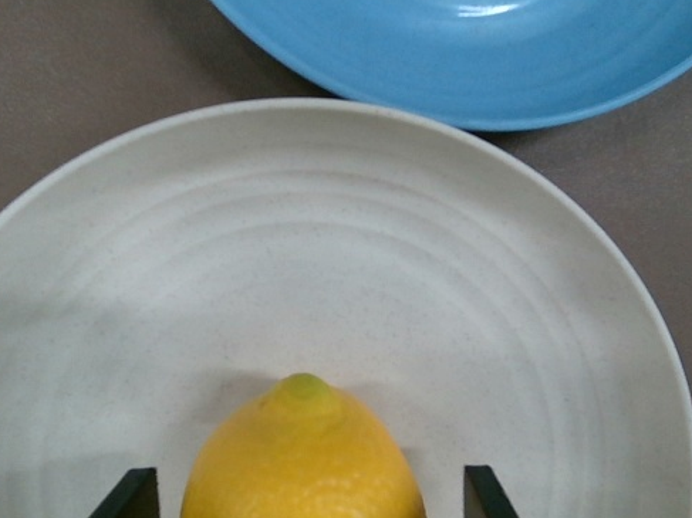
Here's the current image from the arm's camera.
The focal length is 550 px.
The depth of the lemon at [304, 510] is 115mm.
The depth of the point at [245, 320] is 164mm.
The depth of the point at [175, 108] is 166mm.
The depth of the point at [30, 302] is 147mm.
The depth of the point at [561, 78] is 160mm.
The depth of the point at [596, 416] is 163mm.
